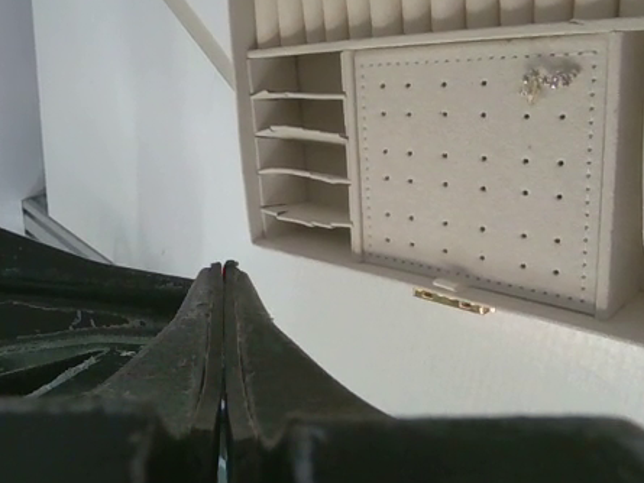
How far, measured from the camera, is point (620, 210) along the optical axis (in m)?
0.220

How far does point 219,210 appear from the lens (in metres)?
0.486

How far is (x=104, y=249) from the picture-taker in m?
0.633

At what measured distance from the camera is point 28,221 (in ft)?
2.448

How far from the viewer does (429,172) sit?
265 mm

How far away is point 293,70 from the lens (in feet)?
1.000

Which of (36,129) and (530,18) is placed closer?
(530,18)

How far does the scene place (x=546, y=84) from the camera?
0.223m

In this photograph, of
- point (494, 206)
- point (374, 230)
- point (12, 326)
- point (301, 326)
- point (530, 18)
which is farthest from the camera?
point (301, 326)

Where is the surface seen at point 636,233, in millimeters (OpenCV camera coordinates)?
(103, -3, 224)

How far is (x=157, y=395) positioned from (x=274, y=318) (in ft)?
1.325

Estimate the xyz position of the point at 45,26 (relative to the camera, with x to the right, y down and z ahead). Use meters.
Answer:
(-0.281, -0.219, 0.591)

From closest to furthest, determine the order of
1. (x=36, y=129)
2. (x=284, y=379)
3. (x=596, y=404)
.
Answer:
(x=284, y=379), (x=596, y=404), (x=36, y=129)

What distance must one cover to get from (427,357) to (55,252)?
28.5 cm

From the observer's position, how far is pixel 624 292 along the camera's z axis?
0.760 ft

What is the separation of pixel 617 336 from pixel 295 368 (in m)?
0.170

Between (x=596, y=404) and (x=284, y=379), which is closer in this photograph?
(x=284, y=379)

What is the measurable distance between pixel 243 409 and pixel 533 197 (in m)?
0.191

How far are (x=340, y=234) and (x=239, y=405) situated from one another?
24.3 cm

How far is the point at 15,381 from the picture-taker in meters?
0.142

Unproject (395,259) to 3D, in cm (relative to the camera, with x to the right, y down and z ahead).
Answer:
(3.1, 0.8, 28.7)

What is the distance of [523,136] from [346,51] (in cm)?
8.3

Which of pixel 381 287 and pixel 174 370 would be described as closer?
pixel 174 370
